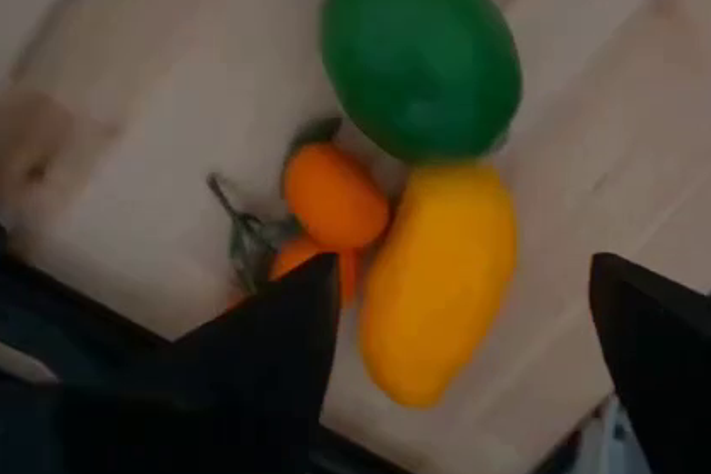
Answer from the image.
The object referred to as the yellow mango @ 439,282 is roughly 0.11 m long.
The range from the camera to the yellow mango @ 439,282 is 0.23 m.
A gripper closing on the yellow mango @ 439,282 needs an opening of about 0.06 m.
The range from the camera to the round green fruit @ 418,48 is 0.19 m.
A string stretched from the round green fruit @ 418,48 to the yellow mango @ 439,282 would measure 0.09 m.
